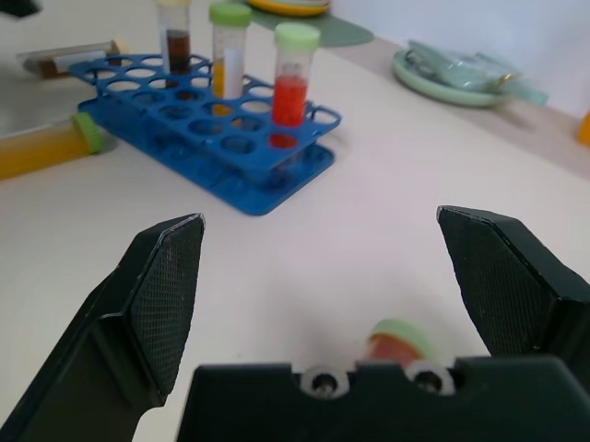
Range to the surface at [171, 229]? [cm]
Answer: 8.3
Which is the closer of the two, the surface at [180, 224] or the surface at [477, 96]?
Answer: surface at [180, 224]
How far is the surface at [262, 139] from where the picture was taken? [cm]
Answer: 30.3
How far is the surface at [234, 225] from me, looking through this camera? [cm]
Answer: 28.5
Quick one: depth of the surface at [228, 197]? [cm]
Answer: 30.1
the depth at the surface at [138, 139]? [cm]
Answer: 34.1
